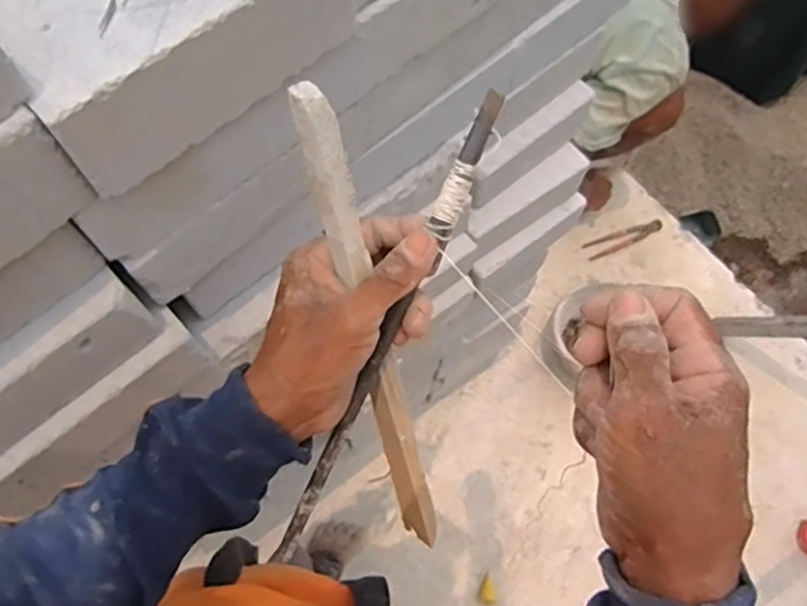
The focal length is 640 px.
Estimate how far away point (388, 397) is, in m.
0.388
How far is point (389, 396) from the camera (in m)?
0.366
